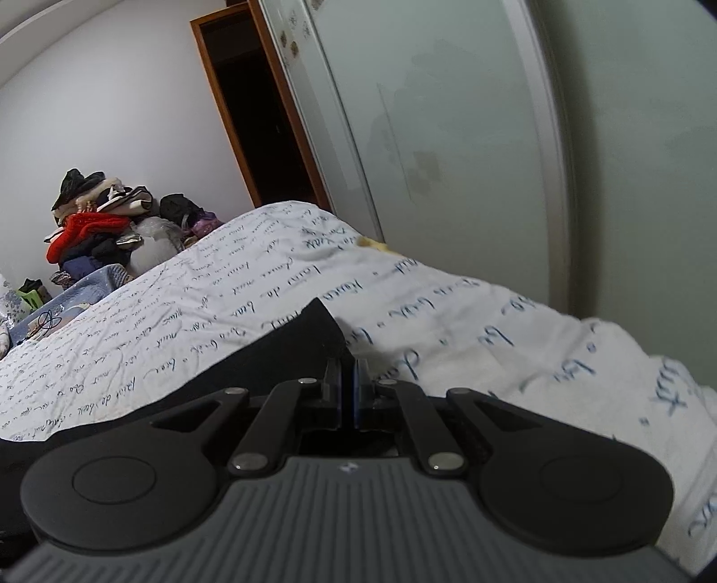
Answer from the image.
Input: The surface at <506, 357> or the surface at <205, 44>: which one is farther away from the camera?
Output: The surface at <205, 44> is farther.
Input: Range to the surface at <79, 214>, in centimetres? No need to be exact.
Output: 176 cm or so.
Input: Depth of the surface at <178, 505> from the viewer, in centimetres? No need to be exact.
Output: Looks like 4 cm.
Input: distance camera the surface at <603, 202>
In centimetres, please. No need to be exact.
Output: Estimated at 37 cm.
